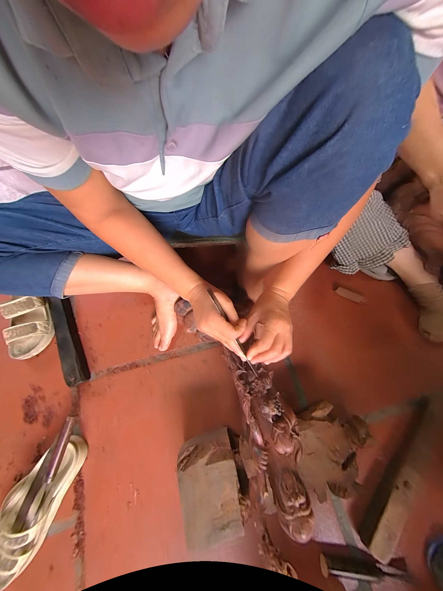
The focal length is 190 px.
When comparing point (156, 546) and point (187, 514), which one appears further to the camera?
point (156, 546)

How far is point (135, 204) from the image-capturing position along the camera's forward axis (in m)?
0.338

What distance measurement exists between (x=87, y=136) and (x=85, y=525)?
648mm

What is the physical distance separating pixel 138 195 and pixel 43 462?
54.1 centimetres

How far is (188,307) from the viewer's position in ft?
1.432

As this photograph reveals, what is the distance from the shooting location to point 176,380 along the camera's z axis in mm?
469

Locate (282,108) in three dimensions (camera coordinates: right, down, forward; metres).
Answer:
(0.049, -0.148, 0.152)

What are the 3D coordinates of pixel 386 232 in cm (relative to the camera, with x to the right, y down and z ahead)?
(39.4, -14.9, 45.8)

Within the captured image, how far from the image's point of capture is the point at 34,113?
0.485 feet

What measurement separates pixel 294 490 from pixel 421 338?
510mm

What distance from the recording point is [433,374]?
1.575 feet

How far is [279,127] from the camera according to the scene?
6.26 inches

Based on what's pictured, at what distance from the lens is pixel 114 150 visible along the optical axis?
0.629ft

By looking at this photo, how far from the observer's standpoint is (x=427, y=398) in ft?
1.491

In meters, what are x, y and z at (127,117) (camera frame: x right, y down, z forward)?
(-0.082, -0.156, 0.168)

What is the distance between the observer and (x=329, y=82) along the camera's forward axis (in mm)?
126

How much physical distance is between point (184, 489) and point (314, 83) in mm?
527

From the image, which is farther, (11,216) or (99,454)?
(99,454)

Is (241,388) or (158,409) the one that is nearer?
(241,388)

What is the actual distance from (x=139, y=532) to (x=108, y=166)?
0.629 metres

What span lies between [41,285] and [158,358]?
27.9cm

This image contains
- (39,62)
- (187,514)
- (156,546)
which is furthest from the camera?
(156,546)

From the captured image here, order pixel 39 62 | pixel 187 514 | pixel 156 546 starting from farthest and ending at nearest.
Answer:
pixel 156 546 > pixel 187 514 > pixel 39 62
